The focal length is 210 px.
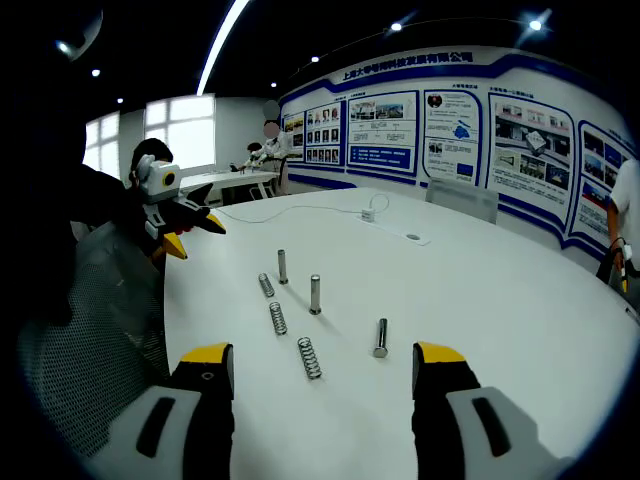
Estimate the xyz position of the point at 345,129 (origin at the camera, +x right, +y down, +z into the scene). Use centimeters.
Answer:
(31.7, -174.2, 278.5)

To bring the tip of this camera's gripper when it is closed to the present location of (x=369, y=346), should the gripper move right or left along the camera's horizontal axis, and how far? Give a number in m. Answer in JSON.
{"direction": "right", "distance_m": 0.050}

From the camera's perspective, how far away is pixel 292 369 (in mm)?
198

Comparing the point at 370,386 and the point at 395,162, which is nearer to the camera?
the point at 370,386

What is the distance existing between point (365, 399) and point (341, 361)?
55 millimetres

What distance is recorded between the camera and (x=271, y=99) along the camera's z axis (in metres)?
4.02

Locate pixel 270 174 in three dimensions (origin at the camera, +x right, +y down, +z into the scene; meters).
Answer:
(-0.605, -0.817, 2.238)

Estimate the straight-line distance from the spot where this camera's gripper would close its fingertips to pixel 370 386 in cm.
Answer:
10.6

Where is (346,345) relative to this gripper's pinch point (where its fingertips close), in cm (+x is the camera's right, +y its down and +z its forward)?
(2.3, 5.6, 10.6)

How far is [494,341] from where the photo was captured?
205 mm

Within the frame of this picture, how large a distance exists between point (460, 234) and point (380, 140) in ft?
7.25

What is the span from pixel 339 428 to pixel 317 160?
149.37 inches

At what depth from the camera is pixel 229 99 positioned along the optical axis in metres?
3.44

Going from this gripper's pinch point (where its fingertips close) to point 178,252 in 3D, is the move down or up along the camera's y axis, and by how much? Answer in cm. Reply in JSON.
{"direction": "up", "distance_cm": 5.4}

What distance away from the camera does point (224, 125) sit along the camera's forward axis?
363.3 centimetres

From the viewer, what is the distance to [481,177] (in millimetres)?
1525

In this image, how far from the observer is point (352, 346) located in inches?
9.07

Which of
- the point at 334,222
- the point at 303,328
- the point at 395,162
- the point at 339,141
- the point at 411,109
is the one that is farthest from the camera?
the point at 339,141

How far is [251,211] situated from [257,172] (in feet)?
6.54

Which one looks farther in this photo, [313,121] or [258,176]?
[313,121]

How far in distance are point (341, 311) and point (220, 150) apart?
469.2 centimetres

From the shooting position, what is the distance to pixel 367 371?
196mm

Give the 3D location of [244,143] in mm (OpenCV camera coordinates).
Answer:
(-1768, -2297, 4060)

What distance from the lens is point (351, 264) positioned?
0.41 m

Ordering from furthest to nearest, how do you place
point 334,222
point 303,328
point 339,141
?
1. point 339,141
2. point 334,222
3. point 303,328

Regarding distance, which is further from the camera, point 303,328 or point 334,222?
point 334,222

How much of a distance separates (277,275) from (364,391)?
25.0 cm
